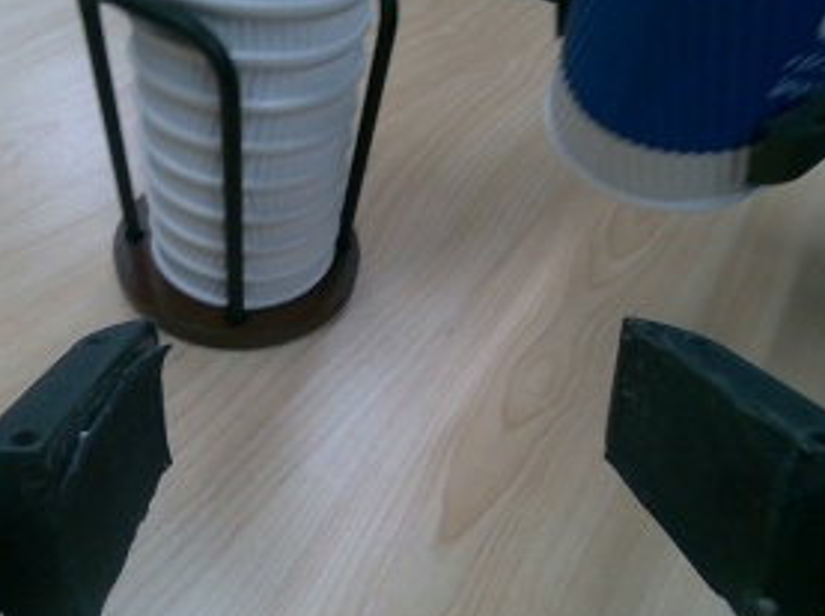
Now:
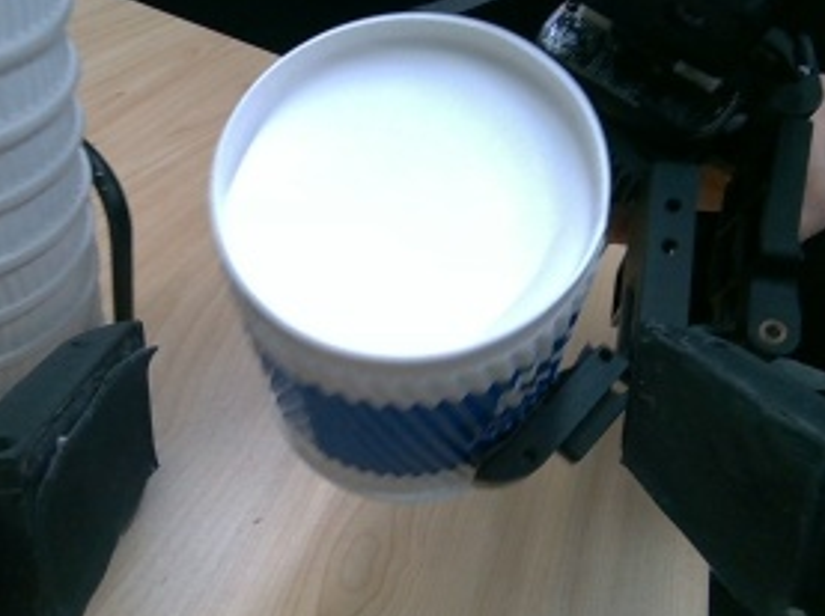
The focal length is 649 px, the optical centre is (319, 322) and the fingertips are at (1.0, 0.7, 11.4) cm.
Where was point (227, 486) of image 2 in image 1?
[427, 297]
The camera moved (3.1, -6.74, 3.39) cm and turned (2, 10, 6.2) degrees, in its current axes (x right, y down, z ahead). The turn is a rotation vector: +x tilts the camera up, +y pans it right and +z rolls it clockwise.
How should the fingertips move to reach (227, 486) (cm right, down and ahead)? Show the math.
Match in image 1: (427, 297)
Lens distortion: small
Corrected for the turn = (427, 297) rotated by (-2, -10, -6.2) degrees = (311, 315)
Disparity in y = 315 - 486 = -171 px
Pixels from centre = 315 - 322 = -7 px
Depth = (focal length * move down - pixels from centre * move ahead) / disparity = (649 * (-6.74) - (-7) * 3.39) / (-171) = (-4374.26 - (-23.73)) / (-171) = -4350.53 / (-171) = 25.4 cm
Right of the camera = (x - centre x) * depth / focal length = (227 - 319) * 25.4 / 649 = -3.6 cm
Down from the camera = (y - centre y) * depth / focal length = (486 - 322) * 25.4 / 649 = 6.4 cm
Offset = (right, down, depth) - fingertips = (-3.6, 6.4, 25.4) - (1.0, 0.7, 11.4) = (-4.6, 5.7, 14.0) cm
Is that point where the fingertips would close? no
